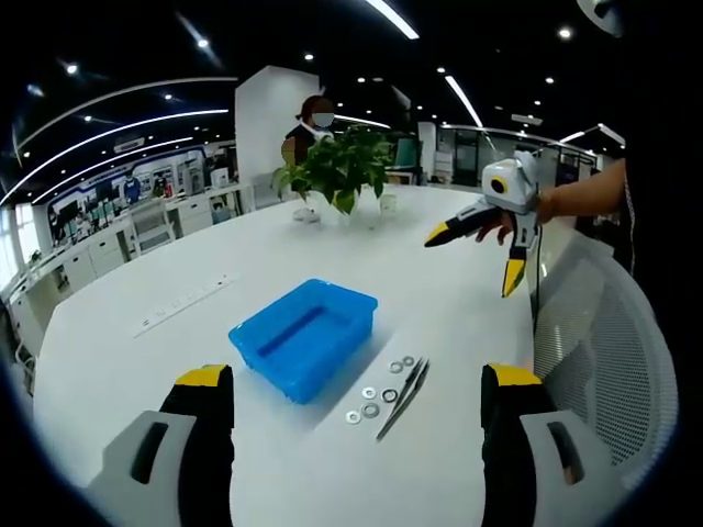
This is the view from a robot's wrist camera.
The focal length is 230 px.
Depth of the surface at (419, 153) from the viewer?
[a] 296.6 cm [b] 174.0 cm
b
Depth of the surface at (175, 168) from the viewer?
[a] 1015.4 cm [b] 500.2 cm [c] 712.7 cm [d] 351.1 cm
d
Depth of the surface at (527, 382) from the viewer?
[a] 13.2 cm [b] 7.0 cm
b
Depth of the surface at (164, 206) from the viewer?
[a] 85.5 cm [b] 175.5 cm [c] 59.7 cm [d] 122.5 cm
b
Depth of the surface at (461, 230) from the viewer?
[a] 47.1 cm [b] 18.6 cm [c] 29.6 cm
c
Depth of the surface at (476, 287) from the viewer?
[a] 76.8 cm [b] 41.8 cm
b
